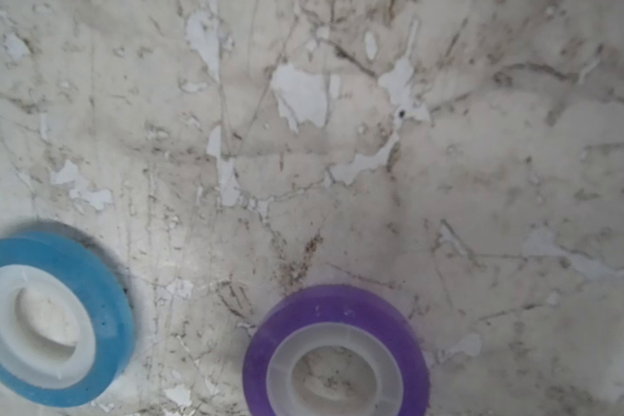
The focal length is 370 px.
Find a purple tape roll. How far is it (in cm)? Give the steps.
Position in the image: (326, 316)
Edges: (252, 413), (417, 342)
Span in pixels = sqrt((417 - 252)^2 + (413 - 342)^2) = 180 px
Real span: about 5.2 cm
Distance from the camera = focal length * real span / span in pixels = 370 * 5.2 / 180 = 10.7 cm
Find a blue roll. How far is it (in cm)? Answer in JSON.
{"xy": [55, 374], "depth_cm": 12.3}
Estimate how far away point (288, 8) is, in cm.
8.9
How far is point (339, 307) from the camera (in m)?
0.100
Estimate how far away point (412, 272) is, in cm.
10.4
